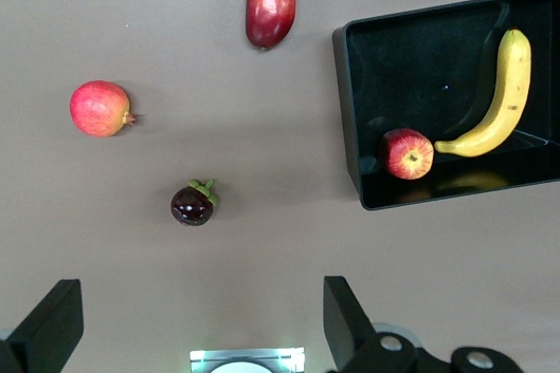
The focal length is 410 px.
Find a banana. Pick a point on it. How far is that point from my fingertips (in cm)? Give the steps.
Where the fingertips would meet: at (205, 287), depth ≈ 16.4 cm
Banana: at (494, 128), depth ≈ 56.5 cm
Forward = object depth − fingertip depth = 56.5 − 16.4 = 40.1 cm
Right of the fingertips ≈ 37.7 cm
Down from the fingertips ≈ -6.8 cm
Straight-line distance = √(forward² + right² + down²) = √(40.1² + 37.7² + (-6.8)²) = 55.5 cm
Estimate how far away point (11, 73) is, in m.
0.587
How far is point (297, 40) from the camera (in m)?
0.571
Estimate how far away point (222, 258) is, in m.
0.657
